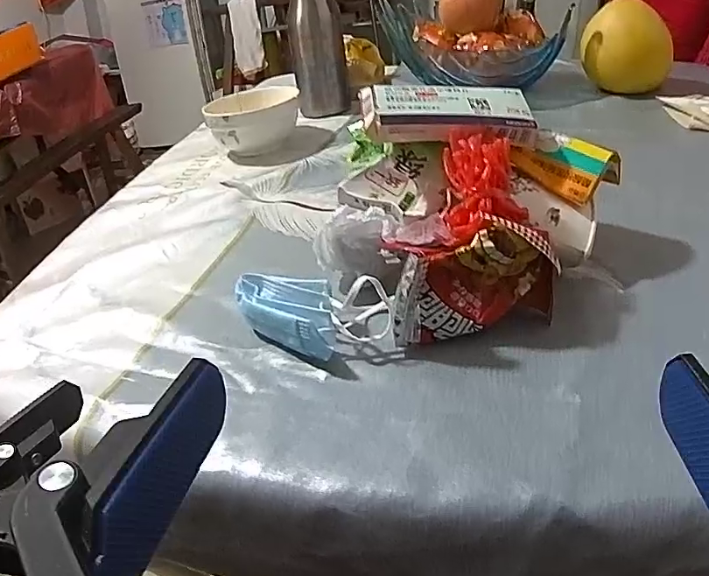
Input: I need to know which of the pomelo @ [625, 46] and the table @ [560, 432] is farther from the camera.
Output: pomelo
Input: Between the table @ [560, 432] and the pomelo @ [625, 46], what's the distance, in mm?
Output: 542
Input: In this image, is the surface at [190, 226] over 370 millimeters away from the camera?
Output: Yes.
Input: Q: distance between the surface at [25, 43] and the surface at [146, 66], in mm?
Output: 1162
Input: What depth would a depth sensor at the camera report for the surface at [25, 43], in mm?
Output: 1426
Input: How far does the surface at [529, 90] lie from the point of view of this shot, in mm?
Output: 663
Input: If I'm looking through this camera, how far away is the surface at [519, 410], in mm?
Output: 262
